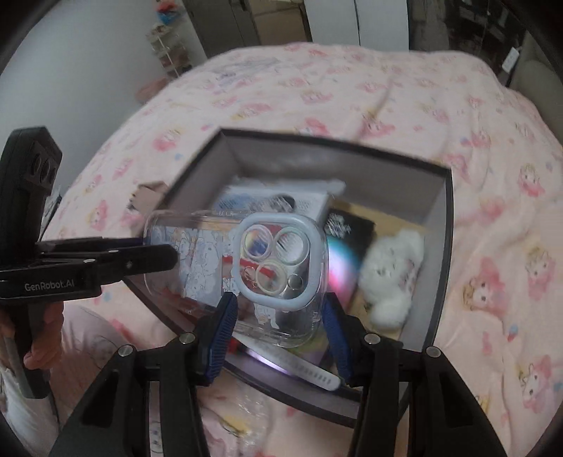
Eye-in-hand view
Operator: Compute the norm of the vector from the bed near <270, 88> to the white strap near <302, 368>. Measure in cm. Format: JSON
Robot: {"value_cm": 65.7}
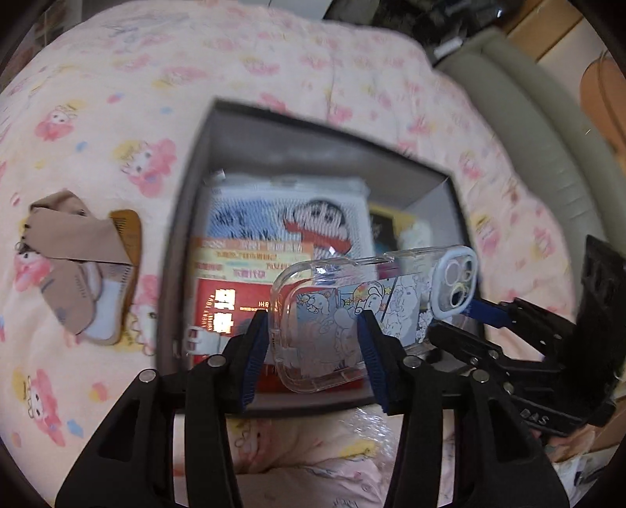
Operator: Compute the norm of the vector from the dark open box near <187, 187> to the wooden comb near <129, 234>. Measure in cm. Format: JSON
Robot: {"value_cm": 9.4}
